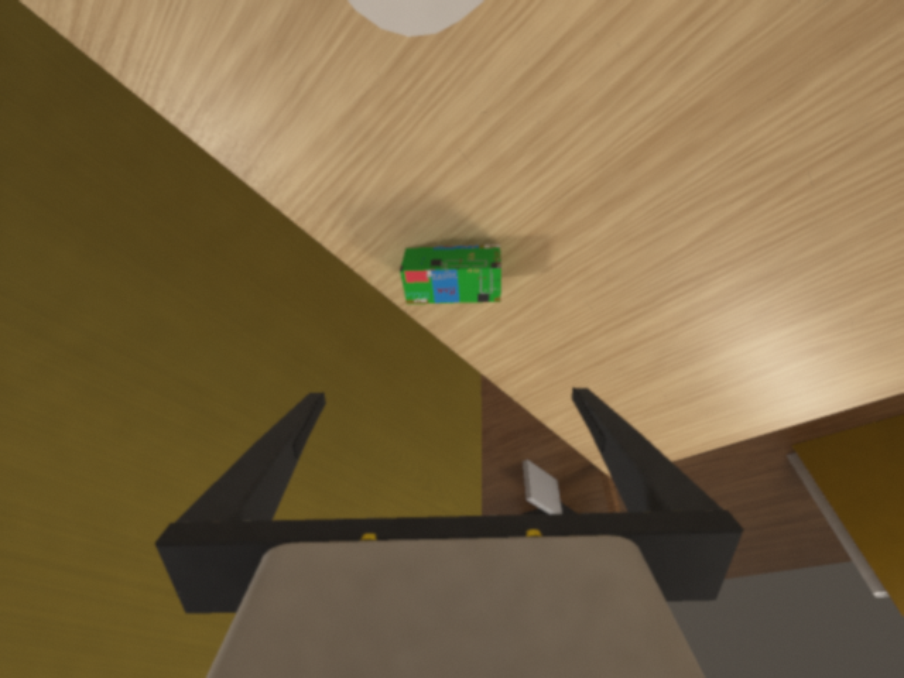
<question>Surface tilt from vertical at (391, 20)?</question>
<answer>around 90°</answer>
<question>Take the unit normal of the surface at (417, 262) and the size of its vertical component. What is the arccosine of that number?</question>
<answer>around 90°</answer>
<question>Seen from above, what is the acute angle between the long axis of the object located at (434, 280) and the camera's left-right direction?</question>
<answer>around 4°</answer>
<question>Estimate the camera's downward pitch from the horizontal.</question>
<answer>around 46°</answer>
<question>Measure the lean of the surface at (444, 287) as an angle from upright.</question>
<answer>around 90°</answer>
